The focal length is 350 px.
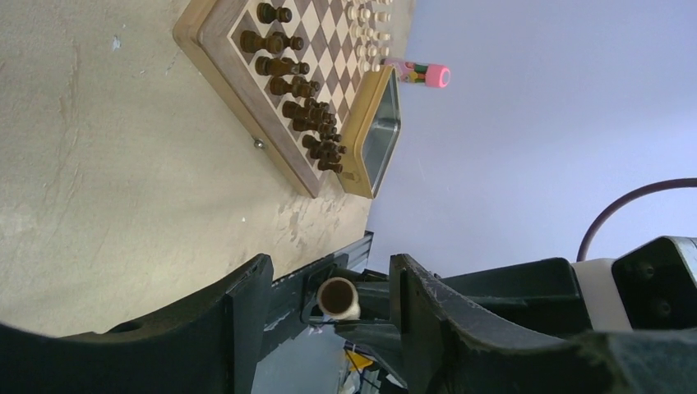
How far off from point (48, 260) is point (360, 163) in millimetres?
410

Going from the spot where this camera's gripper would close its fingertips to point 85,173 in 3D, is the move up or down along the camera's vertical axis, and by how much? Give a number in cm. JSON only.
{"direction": "up", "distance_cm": 4.2}

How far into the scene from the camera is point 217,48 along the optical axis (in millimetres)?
261

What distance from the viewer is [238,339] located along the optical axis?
0.325ft

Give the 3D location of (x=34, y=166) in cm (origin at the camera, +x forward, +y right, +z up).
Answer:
(19.1, -17.5, 1.9)

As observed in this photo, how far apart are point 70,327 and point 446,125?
2.661 feet

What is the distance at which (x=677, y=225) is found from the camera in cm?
72.5

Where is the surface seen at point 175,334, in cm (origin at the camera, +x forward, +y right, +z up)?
(6.5, -3.3, -2.5)

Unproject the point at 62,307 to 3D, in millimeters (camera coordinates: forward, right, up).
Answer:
(224, -187, -69)

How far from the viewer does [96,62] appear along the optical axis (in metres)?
0.21

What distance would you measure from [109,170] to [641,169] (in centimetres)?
93.0

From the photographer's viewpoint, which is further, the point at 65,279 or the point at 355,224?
the point at 355,224

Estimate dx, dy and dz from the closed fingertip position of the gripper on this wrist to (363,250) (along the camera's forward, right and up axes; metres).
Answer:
(0.760, 0.033, -0.104)

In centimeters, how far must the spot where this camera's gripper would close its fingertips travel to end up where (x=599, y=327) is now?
14.2

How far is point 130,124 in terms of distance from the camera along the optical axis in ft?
0.78

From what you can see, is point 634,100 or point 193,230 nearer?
point 193,230

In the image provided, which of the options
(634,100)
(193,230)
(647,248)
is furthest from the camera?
(634,100)

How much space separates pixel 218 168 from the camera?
331 mm

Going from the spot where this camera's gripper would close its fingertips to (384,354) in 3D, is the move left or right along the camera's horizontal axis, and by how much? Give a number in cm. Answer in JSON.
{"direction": "right", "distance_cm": 2.4}

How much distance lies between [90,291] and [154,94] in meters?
0.14

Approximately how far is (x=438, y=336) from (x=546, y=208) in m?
0.84

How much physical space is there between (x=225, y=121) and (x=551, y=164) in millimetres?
742

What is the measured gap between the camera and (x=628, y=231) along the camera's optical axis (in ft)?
2.48

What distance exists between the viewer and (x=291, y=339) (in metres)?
0.59

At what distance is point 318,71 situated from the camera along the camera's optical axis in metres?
0.41

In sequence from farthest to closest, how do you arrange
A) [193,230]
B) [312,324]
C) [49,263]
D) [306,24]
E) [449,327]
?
[312,324]
[306,24]
[193,230]
[49,263]
[449,327]

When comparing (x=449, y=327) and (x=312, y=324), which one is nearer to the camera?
(x=449, y=327)
